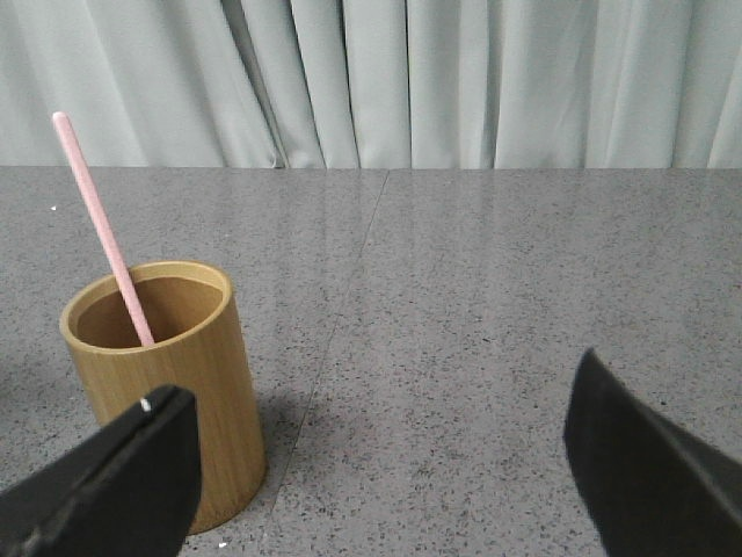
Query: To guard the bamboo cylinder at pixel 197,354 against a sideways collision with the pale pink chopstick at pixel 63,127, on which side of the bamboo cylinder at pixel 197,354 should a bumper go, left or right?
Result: left
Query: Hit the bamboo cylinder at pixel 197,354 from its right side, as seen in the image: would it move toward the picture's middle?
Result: no
